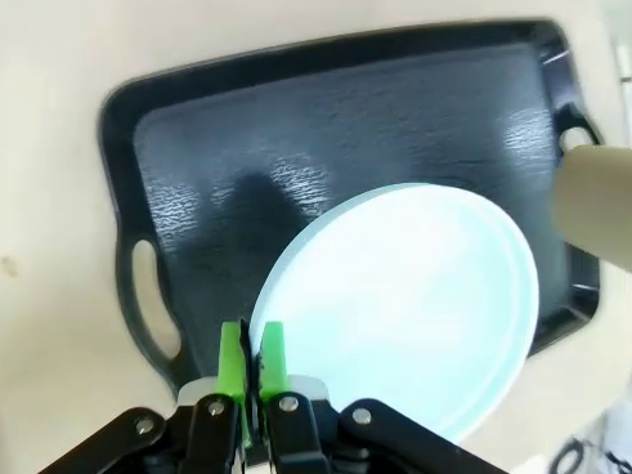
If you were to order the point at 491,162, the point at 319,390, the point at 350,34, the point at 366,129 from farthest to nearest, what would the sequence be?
the point at 491,162 → the point at 366,129 → the point at 350,34 → the point at 319,390

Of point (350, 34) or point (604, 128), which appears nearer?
point (350, 34)

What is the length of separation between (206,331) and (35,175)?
166 millimetres

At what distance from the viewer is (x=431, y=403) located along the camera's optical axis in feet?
0.64

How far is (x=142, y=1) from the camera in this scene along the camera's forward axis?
285 mm

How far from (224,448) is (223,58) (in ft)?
0.82

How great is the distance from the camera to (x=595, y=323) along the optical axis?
44.3 centimetres

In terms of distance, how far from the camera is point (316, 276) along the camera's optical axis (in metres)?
0.16

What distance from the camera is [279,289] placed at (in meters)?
0.16

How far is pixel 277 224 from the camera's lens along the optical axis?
1.081 ft

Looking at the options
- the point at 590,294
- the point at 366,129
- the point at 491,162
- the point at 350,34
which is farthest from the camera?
the point at 590,294

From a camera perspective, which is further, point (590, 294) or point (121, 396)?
point (590, 294)

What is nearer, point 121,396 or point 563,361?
point 121,396

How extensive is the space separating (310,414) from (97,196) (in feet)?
0.82

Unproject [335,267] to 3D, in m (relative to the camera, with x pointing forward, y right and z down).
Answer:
(0.165, 0.007, 0.011)

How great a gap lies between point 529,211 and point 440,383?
0.25m

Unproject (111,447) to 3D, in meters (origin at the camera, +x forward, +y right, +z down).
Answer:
(0.092, -0.046, 0.048)

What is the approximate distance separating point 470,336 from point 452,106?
0.23m

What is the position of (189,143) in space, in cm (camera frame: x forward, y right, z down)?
(30.7, -8.6, -6.4)

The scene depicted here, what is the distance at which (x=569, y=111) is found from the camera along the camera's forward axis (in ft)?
1.23

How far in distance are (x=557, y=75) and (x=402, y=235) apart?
12.32 inches

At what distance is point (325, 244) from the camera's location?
0.519 feet

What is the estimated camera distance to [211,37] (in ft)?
0.99
